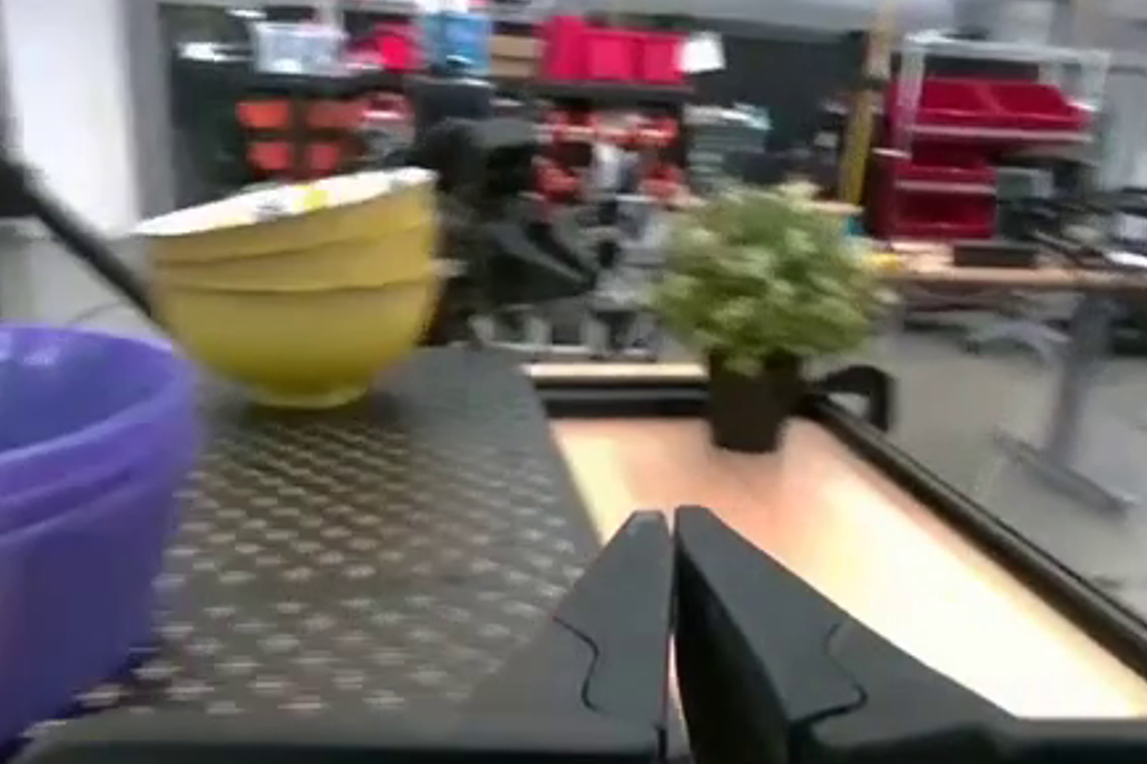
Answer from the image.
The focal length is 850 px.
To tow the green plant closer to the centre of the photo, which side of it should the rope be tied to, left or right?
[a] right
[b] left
[b] left
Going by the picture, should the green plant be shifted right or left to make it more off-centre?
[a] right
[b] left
[a] right
